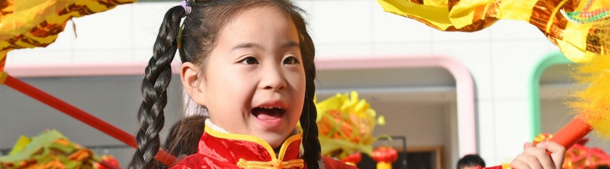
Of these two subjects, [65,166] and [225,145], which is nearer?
[225,145]

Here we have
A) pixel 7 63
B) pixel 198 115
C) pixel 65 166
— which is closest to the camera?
pixel 198 115

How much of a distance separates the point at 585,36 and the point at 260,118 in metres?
0.57

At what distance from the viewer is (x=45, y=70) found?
8971 millimetres

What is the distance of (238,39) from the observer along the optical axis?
185cm

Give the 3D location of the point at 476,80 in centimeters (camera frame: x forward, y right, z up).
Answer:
(886, 122, 3)

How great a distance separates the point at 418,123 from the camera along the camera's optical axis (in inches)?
468

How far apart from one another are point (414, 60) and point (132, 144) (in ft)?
18.6

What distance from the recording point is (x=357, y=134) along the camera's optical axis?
202 inches

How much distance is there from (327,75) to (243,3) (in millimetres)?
7226

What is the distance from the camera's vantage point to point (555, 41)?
2.22 m

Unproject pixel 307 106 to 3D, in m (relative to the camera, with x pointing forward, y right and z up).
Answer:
(2.04, 0.00, -0.04)

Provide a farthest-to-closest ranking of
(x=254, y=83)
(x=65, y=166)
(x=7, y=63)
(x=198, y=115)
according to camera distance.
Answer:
1. (x=7, y=63)
2. (x=65, y=166)
3. (x=198, y=115)
4. (x=254, y=83)

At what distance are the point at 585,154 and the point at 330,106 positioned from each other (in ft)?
5.07

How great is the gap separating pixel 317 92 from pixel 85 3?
19.2ft

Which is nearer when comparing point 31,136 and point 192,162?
point 192,162

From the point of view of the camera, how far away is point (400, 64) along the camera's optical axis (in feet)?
29.3

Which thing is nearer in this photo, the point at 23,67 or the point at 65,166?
the point at 65,166

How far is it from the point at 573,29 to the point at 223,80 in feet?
2.14

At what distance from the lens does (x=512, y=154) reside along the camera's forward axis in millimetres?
8698

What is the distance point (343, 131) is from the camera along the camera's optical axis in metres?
5.06

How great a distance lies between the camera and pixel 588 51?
6.59 feet

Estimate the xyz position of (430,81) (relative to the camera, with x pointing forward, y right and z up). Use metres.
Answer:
(9.29, 0.93, 0.02)
